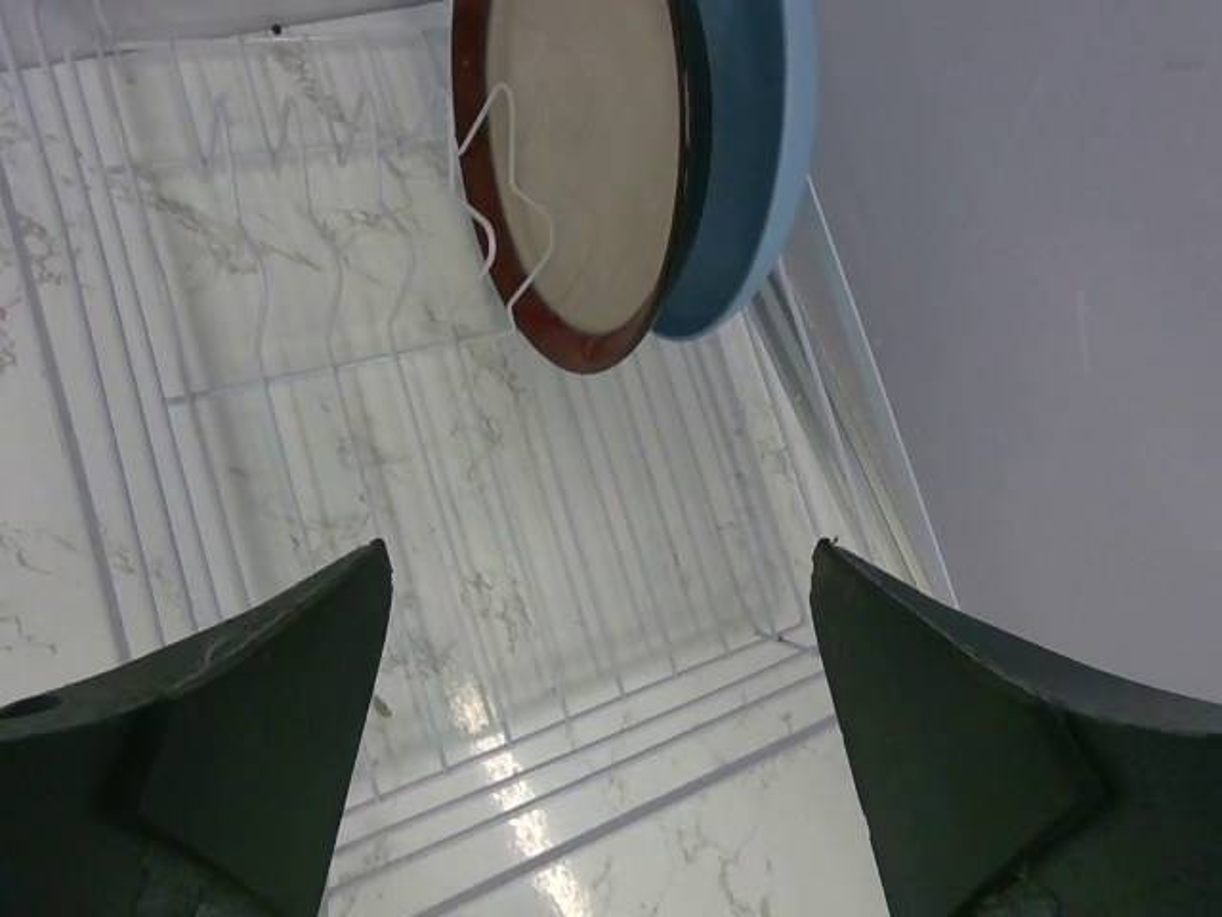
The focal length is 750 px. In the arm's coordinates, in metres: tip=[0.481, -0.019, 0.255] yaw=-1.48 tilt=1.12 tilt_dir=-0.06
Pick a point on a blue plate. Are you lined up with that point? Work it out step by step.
Blue plate: pixel (760, 39)
Spot straight below the gripper: (460, 608)
Error right in the image: about 0.067 m
Error up in the image: about 0.177 m
Image right, in the arm's axes = (cos(yaw), sin(yaw)) = (cos(-1.48), sin(-1.48)) = (0.091, -0.996)
Image up, in the arm's axes = (-sin(yaw), cos(yaw)) = (0.996, 0.091)
Move = error right * image right + error up * image up = 0.067 * (0.091, -0.996) + 0.177 * (0.996, 0.091) = (0.182, -0.051) m
New position = tip + move = (0.481, -0.019) + (0.182, -0.051) = (0.663, -0.070) m
Distance to move = sqrt(0.182^2 + (-0.051)^2) = 0.189 m
Lined up (within 0.02 m)? 0.189 >= 0.02, so no
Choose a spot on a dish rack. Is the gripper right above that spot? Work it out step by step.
Dish rack: pixel (291, 377)
Spot straight below the gripper: (460, 608)
Error right in the image: about -0.087 m
Error up in the image: about 0.109 m
Image right, in the arm's axes = (cos(yaw), sin(yaw)) = (cos(-1.48), sin(-1.48)) = (0.091, -0.996)
Image up, in the arm's axes = (-sin(yaw), cos(yaw)) = (0.996, 0.091)
Move = error right * image right + error up * image up = -0.087 * (0.091, -0.996) + 0.109 * (0.996, 0.091) = (0.101, 0.097) m
New position = tip + move = (0.481, -0.019) + (0.101, 0.097) = (0.582, 0.078) m
Distance to move = sqrt(0.101^2 + 0.097^2) = 0.140 m
Lined up (within 0.02 m)? 0.140 >= 0.02, so no
